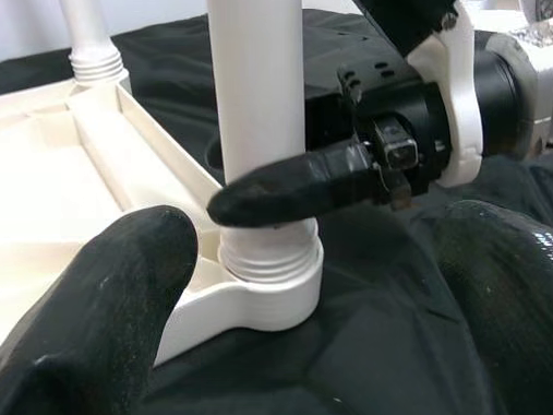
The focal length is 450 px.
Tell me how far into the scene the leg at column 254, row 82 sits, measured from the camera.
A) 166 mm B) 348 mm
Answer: A
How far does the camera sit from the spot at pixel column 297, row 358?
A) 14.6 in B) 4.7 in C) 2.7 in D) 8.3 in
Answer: D
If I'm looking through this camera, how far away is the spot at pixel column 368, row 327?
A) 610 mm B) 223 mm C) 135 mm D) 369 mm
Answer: B
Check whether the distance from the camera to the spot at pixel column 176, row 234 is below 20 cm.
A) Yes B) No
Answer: A
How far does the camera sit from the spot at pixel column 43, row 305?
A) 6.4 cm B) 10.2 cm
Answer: A
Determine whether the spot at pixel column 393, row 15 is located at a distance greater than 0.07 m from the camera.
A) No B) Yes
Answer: B
